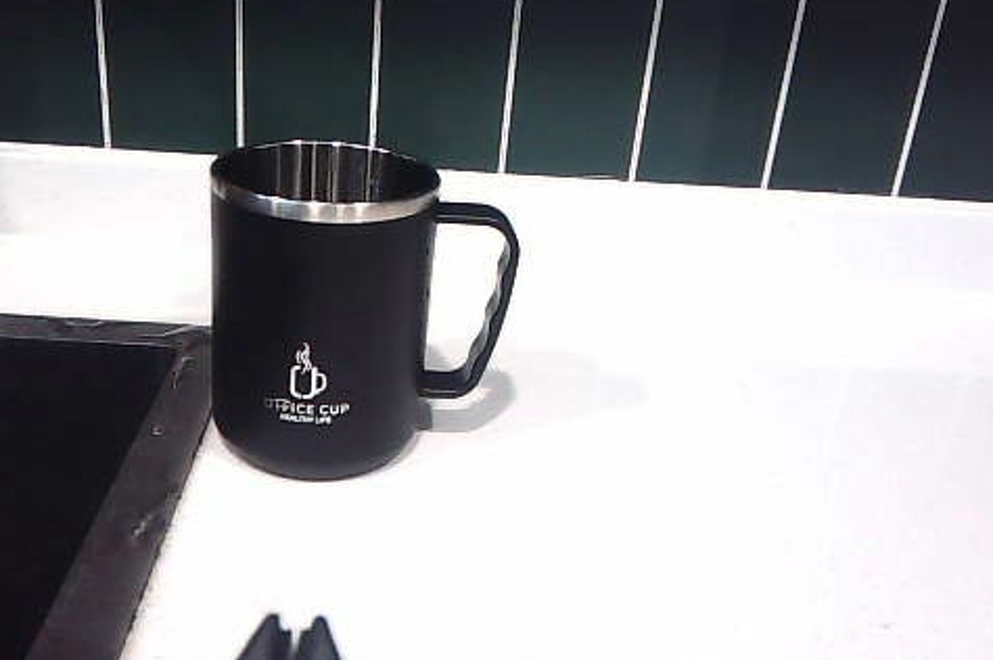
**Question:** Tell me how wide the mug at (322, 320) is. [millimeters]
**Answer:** around 111 millimeters

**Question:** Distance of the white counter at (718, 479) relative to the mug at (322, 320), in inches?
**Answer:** around 6.7 inches

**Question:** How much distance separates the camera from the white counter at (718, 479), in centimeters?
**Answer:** around 37.4 centimeters

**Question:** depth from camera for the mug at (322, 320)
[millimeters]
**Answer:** around 327 millimeters

